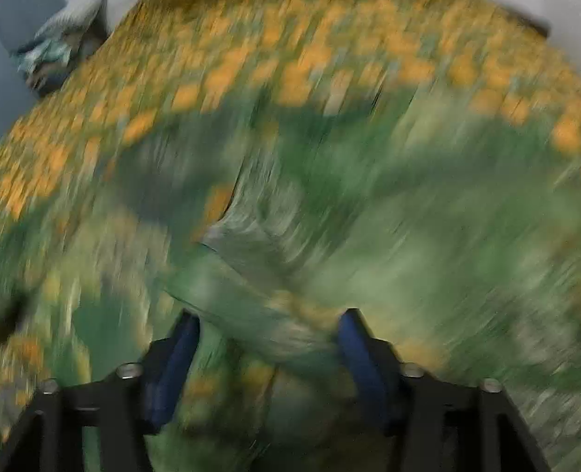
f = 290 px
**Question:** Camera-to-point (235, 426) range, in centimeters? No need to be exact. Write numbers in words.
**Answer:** Twelve centimetres.

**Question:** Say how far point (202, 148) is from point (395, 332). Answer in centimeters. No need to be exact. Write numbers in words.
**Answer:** Twenty-one centimetres.

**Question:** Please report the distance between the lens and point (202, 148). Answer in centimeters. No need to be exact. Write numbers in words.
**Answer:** Twenty-four centimetres.

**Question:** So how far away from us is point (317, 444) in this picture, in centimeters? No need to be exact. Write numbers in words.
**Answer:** Eleven centimetres.

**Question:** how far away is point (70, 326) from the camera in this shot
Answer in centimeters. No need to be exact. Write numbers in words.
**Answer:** Sixteen centimetres.

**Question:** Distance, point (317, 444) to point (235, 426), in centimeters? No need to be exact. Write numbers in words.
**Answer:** Four centimetres.

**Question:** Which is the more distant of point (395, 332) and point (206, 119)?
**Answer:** Point (206, 119).

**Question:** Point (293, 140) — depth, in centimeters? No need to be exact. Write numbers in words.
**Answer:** Twenty-two centimetres.

